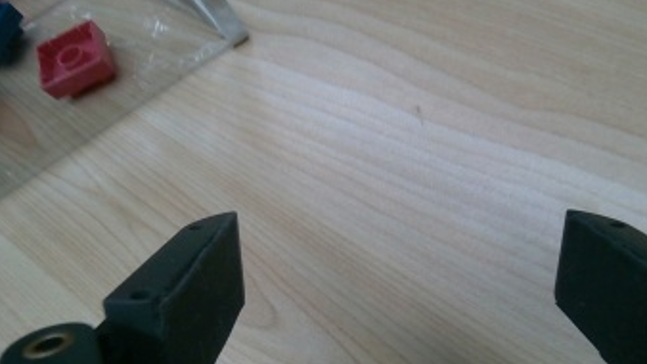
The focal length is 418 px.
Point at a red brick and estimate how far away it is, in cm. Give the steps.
Location: (75, 60)
Opposite edges: (41, 79), (106, 46)
Size in pixels = sqrt((106 - 41)^2 + (79 - 46)^2) = 73 px
Real size: about 3.4 cm
Depth = focal length * real size / size in pixels = 418 * 3.4 / 73 = 19.5 cm
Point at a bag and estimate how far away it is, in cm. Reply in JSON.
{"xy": [148, 52], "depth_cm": 21.4}
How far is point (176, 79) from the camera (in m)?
0.20
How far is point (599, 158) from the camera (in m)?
0.15
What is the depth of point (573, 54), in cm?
17.5
